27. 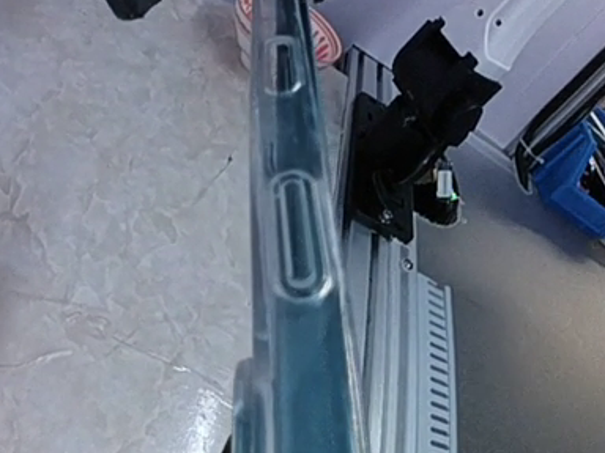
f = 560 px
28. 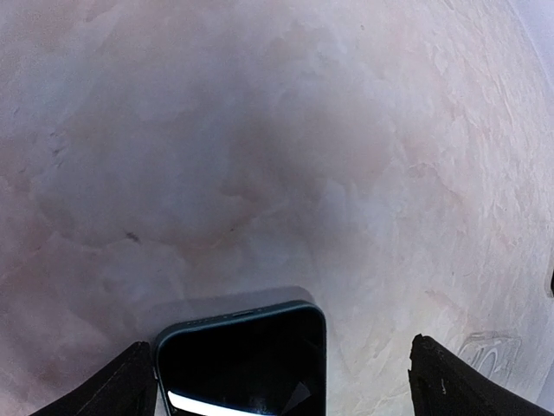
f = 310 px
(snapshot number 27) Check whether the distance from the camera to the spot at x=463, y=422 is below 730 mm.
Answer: Yes.
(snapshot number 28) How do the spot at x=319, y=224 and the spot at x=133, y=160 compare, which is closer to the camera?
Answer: spot at x=133, y=160
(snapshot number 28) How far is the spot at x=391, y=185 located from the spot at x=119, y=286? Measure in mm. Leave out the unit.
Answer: 129
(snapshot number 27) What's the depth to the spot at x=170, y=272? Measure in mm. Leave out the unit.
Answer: 340
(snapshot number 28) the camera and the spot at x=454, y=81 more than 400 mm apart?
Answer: No.
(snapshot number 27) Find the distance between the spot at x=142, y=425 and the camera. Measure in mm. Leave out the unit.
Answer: 271
